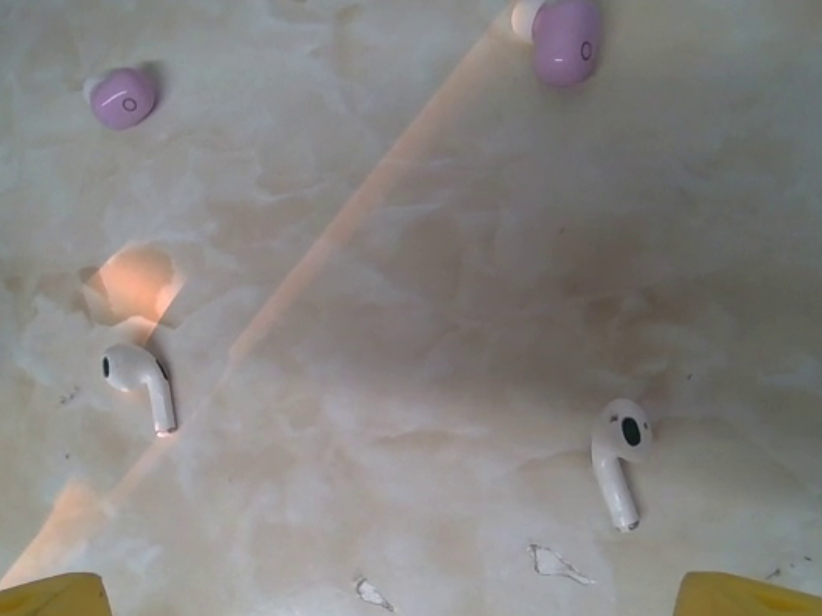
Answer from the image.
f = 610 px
**With the gripper not moving, is it right or left that the white stemmed earbud at pixel (142, 383) must go in the image to align with it?**
right

**in the photo, does the lilac earbud at pixel (126, 98) have to go down or up to get to the white stemmed earbud at pixel (142, 383)?**
down

**Would the lilac earbud at pixel (126, 98) need to move right or left in this photo to end up aligned with the gripper?**
right

